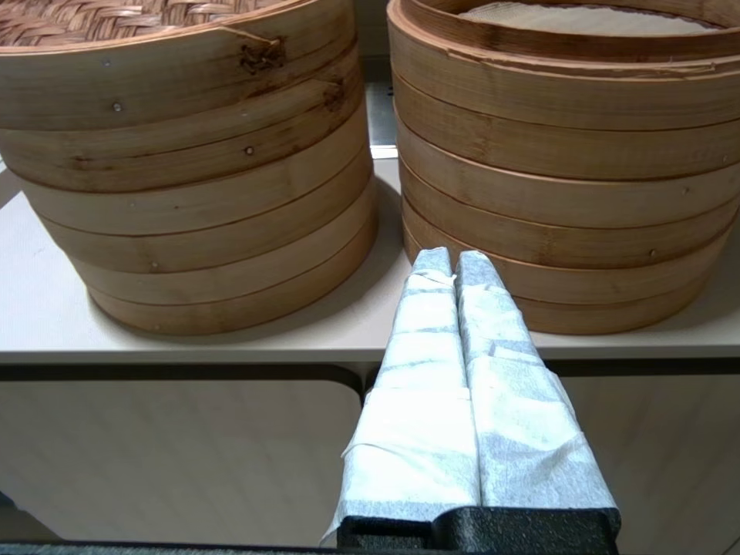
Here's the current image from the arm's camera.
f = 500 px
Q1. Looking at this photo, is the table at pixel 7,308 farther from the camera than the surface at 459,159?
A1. Yes

